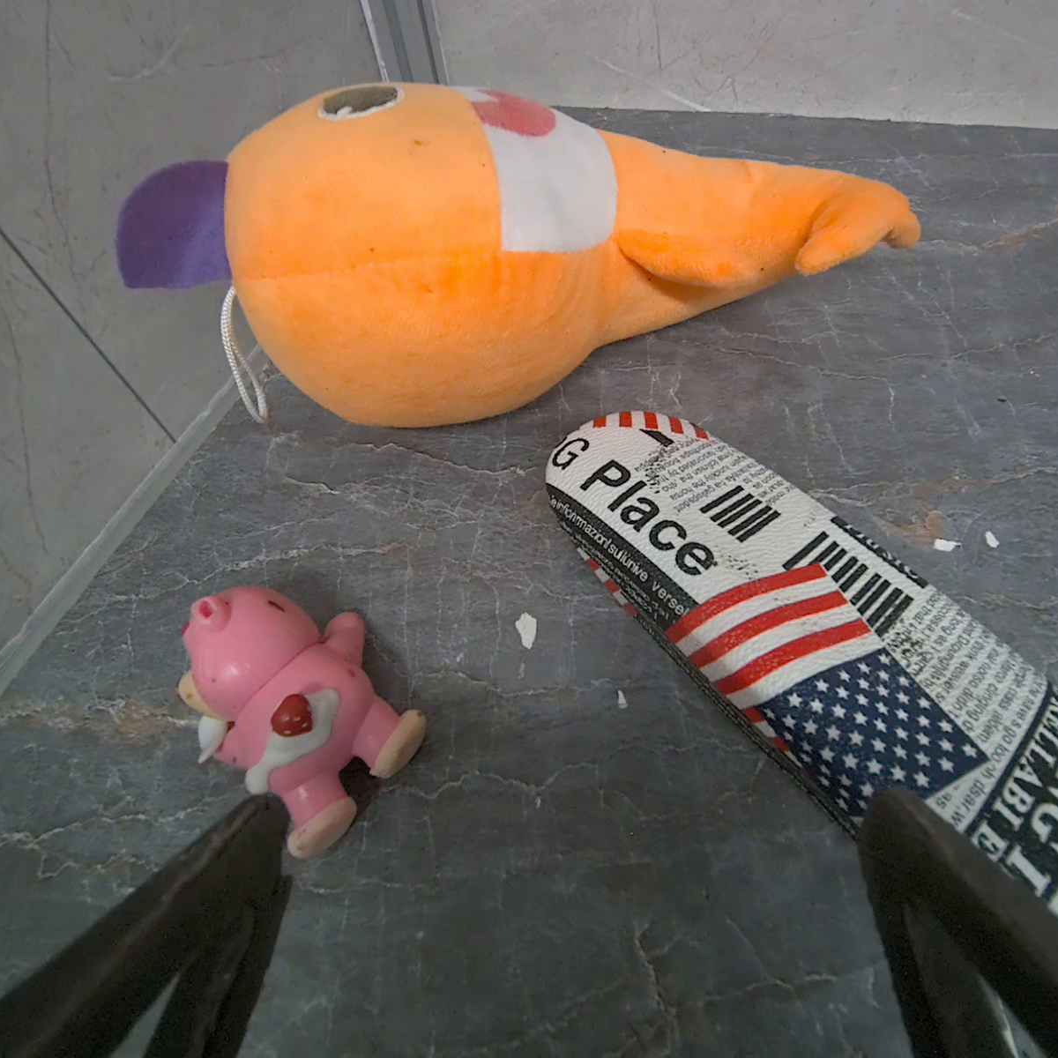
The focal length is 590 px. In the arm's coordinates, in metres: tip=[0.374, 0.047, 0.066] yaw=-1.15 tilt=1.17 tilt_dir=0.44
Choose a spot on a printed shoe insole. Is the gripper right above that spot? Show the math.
Printed shoe insole: pixel (830, 639)
Spot straight below the gripper: (588, 897)
Error right in the image ~ 0.056 m
Error up in the image ~ 0.040 m
Image right, in the arm's axes = (cos(yaw), sin(yaw)) = (cos(-1.15), sin(-1.15)) = (0.408, -0.913)
Image up, in the arm's axes = (-sin(yaw), cos(yaw)) = (0.913, 0.408)
Move = error right * image right + error up * image up = 0.056 * (0.408, -0.913) + 0.040 * (0.913, 0.408) = (0.059, -0.035) m
New position = tip + move = (0.374, 0.047) + (0.059, -0.035) = (0.433, 0.012) m
Distance to move = sqrt(0.059**2 + (-0.035)**2) = 0.069 m
Lined up (within 0.02 m)? 0.069 >= 0.02, so no
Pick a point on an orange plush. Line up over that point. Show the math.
Orange plush: pixel (463, 276)
Spot straight below the gripper: (588, 897)
Error right in the image ~ -0.026 m
Error up in the image ~ 0.119 m
Image right, in the arm's axes = (cos(yaw), sin(yaw)) = (cos(-1.15), sin(-1.15)) = (0.408, -0.913)
Image up, in the arm's axes = (-sin(yaw), cos(yaw)) = (0.913, 0.408)
Move = error right * image right + error up * image up = -0.026 * (0.408, -0.913) + 0.119 * (0.913, 0.408) = (0.098, 0.072) m
New position = tip + move = (0.374, 0.047) + (0.098, 0.072) = (0.472, 0.119) m
Distance to move = sqrt(0.098**2 + 0.072**2) = 0.122 m
Lined up to begin with (within 0.02 m)? 0.122 >= 0.02, so no
